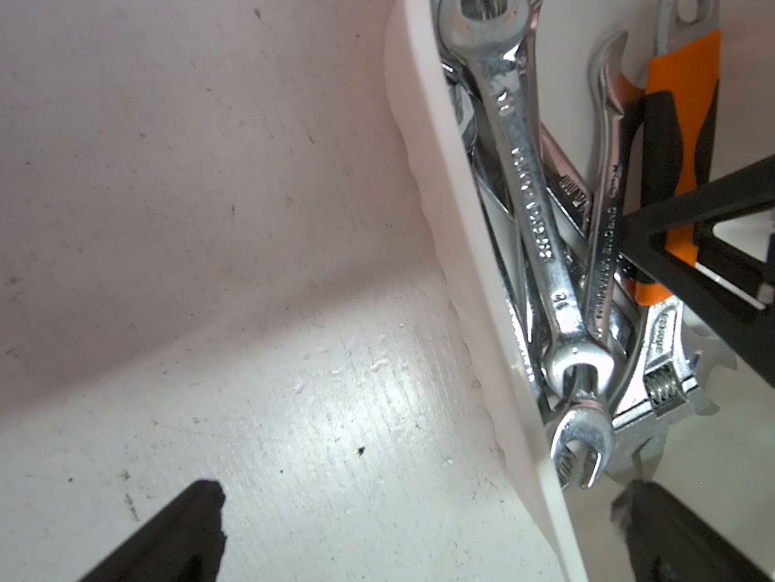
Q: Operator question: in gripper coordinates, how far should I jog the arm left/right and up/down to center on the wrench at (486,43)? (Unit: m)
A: Move the gripper 0.022 m right and 0.087 m up.
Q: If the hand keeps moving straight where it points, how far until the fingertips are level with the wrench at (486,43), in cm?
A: About 9.9 cm along the axis.
